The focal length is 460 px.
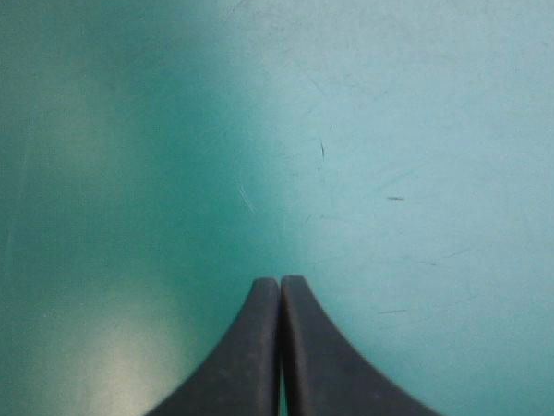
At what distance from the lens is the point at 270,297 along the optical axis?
0.103 m

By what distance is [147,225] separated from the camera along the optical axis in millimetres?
264

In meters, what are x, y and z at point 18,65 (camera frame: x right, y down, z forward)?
(-0.167, -0.093, 0.294)

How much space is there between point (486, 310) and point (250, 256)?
0.125m

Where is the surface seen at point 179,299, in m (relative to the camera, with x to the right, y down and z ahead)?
(-0.054, 0.051, 0.254)

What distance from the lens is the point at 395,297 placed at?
0.244 m

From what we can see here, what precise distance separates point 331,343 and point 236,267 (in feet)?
0.570

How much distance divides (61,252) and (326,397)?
0.776 ft

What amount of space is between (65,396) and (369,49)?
261 mm

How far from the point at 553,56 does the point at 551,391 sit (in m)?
0.182

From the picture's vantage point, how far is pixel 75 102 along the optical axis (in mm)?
285

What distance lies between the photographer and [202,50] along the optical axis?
11.30 inches

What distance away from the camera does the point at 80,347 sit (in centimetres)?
25.4

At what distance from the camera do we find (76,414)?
246 mm

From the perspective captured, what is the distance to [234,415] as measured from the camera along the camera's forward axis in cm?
6.3

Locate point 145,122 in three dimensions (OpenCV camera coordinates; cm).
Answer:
(-8.1, -5.3, 27.9)

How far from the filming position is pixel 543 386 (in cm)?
22.9

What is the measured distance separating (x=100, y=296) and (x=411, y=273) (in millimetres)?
171
